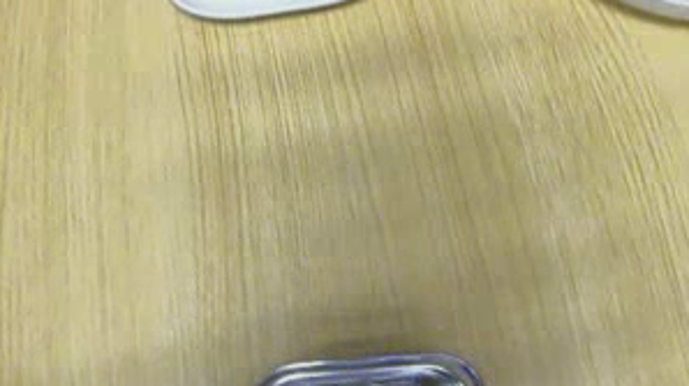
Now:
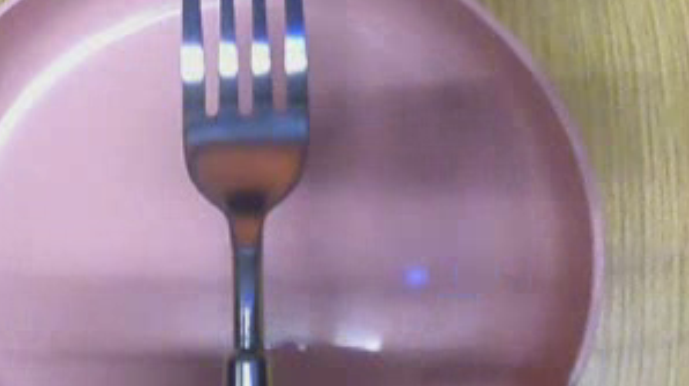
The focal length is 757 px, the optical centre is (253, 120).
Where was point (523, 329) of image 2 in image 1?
out of view
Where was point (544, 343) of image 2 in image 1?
out of view
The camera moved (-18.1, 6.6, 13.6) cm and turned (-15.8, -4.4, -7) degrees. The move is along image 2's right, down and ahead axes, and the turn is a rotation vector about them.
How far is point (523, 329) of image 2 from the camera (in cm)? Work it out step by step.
In image 1: out of view, so can't triangulate
Estimated depth ≈ 18.9 cm
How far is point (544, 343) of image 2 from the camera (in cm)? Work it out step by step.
In image 1: out of view, so can't triangulate
Estimated depth ≈ 18.3 cm
